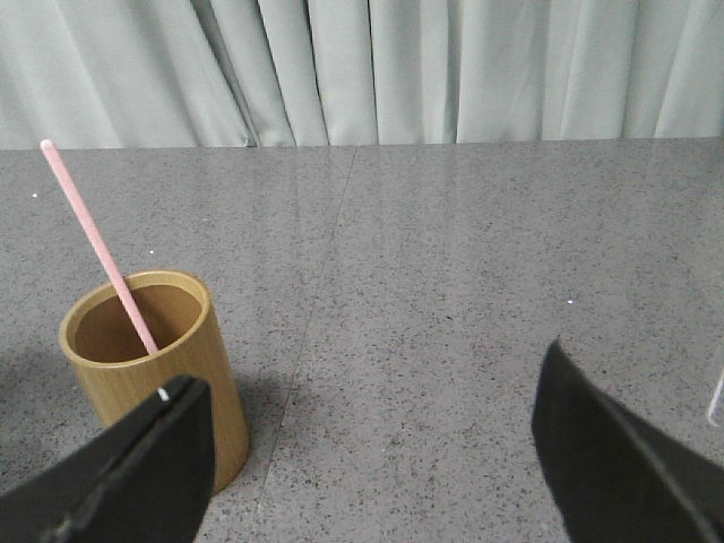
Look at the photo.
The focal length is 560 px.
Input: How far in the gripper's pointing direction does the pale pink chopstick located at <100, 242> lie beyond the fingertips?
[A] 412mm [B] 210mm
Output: [B]
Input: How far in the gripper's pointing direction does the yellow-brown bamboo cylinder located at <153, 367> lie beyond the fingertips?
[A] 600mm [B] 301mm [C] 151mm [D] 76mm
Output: [C]
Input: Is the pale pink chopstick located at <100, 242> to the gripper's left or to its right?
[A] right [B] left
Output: [B]
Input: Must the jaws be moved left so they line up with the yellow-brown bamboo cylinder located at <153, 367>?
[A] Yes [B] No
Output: [A]
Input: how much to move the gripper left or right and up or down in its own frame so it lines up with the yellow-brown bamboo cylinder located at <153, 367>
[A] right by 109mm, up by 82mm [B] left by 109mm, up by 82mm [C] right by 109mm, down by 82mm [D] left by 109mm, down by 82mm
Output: [D]
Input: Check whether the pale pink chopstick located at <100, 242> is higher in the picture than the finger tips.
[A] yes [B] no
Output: [A]
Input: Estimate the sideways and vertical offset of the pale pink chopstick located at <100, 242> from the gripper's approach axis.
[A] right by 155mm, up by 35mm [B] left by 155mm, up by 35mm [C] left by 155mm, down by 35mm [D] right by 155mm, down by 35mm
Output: [C]
